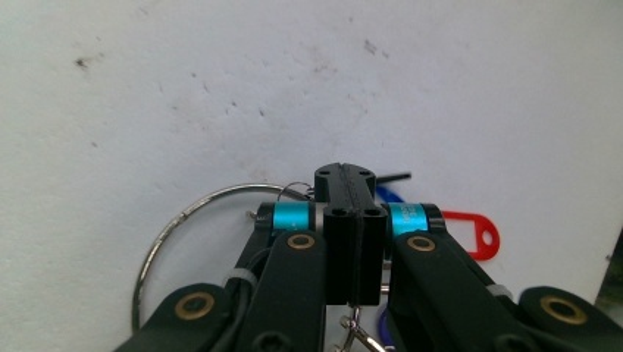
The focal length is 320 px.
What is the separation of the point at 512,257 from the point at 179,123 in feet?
0.550

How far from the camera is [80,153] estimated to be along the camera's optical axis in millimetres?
137

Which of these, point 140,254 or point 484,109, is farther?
point 484,109

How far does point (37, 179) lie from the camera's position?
13.1 centimetres

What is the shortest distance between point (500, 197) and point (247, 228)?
0.124 metres

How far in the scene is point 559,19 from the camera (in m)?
0.206

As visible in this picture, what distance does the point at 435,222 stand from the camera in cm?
8.5

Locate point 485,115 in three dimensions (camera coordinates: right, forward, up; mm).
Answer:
(95, 173, 33)

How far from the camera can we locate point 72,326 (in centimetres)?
11.7

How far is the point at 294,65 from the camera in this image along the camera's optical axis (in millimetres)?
166

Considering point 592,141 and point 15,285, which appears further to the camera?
point 592,141

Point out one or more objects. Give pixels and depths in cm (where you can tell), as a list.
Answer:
- large wire ring (172, 235)
- red tag (470, 235): 15.0 cm
- blue tag (390, 194): 15.1 cm

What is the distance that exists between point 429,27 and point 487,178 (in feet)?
0.312

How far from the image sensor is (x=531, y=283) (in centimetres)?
14.7

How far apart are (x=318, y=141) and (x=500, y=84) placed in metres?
0.114

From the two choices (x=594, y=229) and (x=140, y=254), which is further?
(x=594, y=229)

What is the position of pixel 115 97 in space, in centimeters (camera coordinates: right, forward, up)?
(-9.1, 14.7, 3.6)

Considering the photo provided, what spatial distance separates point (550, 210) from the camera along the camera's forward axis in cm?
16.1
